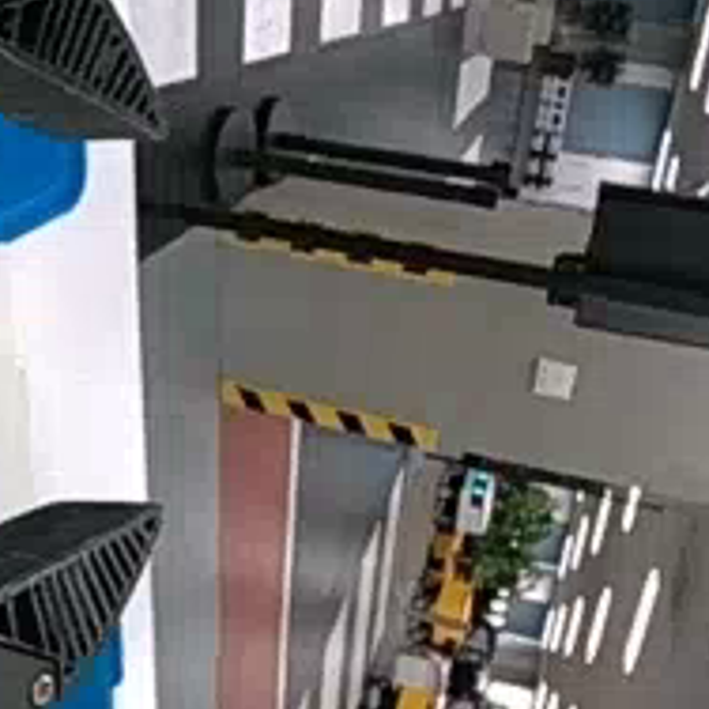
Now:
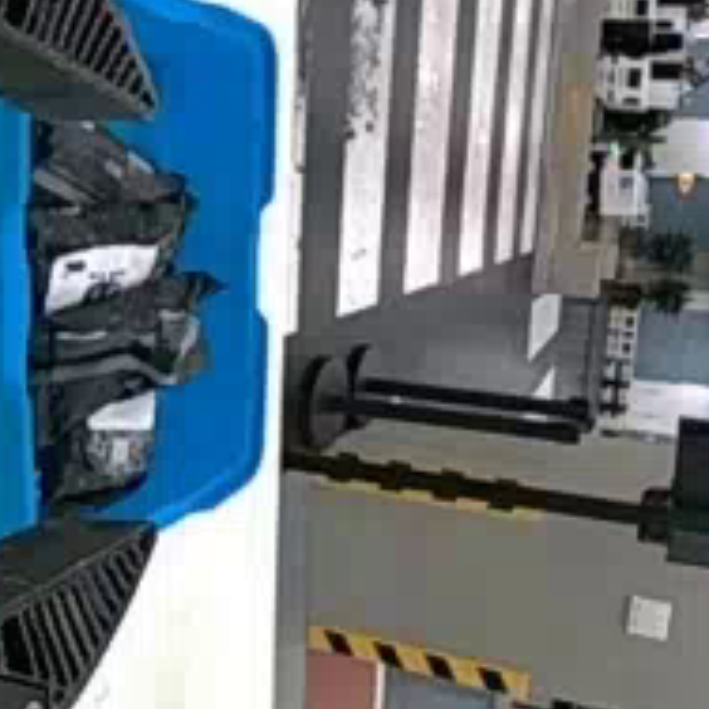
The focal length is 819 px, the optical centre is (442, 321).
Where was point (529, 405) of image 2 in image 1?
[449, 168]
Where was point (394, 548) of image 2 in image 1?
[306, 310]
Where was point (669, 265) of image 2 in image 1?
[606, 34]
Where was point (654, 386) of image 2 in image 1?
[581, 159]
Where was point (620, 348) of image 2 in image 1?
[550, 119]
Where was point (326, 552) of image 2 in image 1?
[237, 313]
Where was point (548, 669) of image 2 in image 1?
[458, 426]
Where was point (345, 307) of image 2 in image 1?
[252, 53]
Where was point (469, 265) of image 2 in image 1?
[394, 17]
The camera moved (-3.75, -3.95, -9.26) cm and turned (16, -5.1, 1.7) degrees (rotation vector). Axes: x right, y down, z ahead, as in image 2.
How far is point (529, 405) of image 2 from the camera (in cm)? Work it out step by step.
In image 1: (449, 168)
Lens distortion: small
Corrected for the turn = (449, 168) rotated by (-16, 5.1, -1.7) degrees = (521, 397)
Parallax in x = 521 − 529 = -8 px, too small to triangulate
Depth by eye ≈ 283.3 cm
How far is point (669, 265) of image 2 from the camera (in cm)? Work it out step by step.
In image 1: (606, 34)
Lens distortion: small
Corrected for the turn = (606, 34) rotated by (-16, 5.1, -1.7) degrees = (667, 265)
Parallax in x = 667 − 669 = -2 px, too small to triangulate
Depth by eye ≈ 1080.1 cm
